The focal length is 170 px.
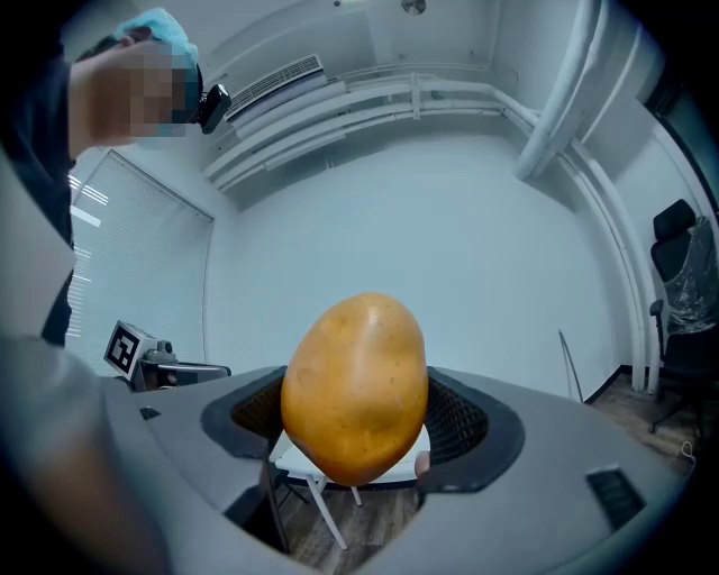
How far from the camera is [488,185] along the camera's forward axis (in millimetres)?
1042

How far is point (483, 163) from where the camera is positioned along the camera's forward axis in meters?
1.099

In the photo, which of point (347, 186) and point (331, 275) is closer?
point (331, 275)

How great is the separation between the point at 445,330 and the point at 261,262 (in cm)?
144.9

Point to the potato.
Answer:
(356, 388)

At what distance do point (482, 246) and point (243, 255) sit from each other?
75.75 inches

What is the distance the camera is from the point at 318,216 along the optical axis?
1285mm

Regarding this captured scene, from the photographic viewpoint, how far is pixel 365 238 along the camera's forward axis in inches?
45.01

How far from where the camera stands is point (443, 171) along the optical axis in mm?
1157

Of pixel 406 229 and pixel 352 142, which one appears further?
pixel 352 142

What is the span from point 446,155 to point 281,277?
5.732ft

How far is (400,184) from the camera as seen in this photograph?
120.3 cm

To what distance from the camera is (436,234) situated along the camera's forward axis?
1.043m

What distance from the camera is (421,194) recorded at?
3.742 feet

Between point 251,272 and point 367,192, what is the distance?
1.171 m

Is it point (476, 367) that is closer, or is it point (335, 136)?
point (476, 367)

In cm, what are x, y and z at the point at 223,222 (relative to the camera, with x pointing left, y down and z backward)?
(129.3, -57.1, -129.7)

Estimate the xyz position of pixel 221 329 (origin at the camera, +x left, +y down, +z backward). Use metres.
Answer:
(1.051, 0.356, -1.059)
